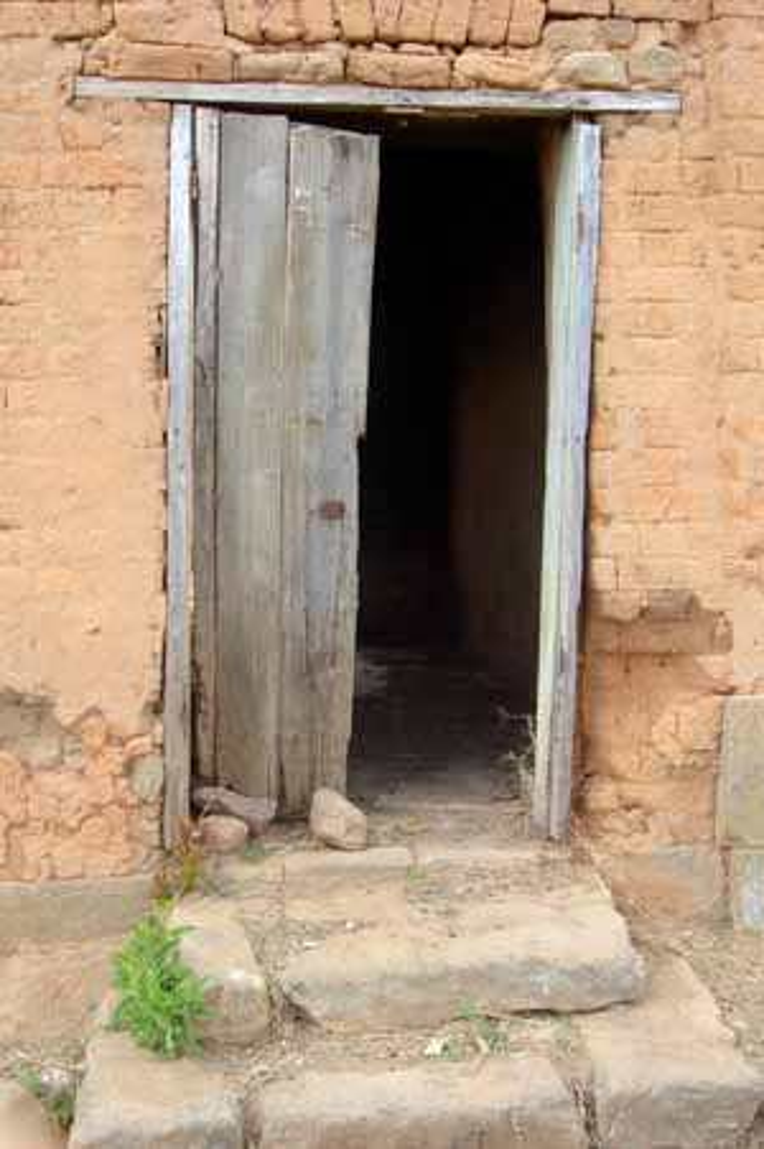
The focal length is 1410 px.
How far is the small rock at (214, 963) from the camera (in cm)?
371.5
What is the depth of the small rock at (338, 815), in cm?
446.9
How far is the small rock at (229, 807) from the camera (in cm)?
453.9
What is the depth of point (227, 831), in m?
4.43
